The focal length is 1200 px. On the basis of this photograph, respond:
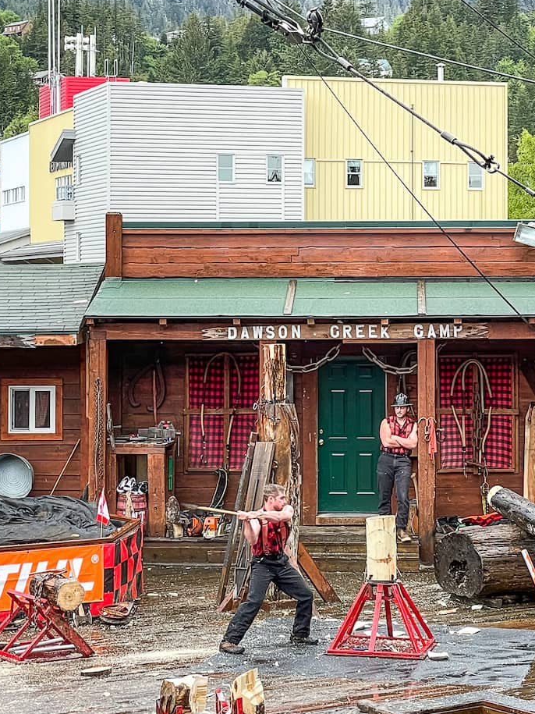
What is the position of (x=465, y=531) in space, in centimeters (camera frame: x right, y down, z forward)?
(220, 193, 1334)

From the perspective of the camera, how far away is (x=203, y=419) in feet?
55.8

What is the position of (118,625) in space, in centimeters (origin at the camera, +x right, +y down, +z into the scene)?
(-149, 269, 1202)

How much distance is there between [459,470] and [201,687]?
29.8 ft

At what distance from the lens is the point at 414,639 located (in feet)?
35.4

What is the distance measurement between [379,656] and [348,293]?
662cm

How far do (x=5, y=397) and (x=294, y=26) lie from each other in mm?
7797

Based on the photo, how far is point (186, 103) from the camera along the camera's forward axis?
4180cm

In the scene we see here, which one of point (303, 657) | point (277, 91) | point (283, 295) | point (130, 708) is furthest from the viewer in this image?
point (277, 91)

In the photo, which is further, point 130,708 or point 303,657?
point 303,657

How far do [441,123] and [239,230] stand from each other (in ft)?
118

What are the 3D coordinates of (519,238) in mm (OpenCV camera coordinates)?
(3417, -1610, 16334)

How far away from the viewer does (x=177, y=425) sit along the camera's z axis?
670 inches

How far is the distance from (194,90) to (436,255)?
2678cm

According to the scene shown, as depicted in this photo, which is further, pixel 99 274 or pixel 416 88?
pixel 416 88

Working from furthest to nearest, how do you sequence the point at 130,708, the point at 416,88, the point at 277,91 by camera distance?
1. the point at 416,88
2. the point at 277,91
3. the point at 130,708

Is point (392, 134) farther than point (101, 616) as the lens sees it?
Yes

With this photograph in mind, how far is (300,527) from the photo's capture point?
639 inches

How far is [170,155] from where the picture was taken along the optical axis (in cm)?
4144

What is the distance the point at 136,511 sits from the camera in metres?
15.6

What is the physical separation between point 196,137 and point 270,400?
29.4 meters

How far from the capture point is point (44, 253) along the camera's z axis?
49.7m

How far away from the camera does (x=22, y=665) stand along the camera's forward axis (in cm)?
1046
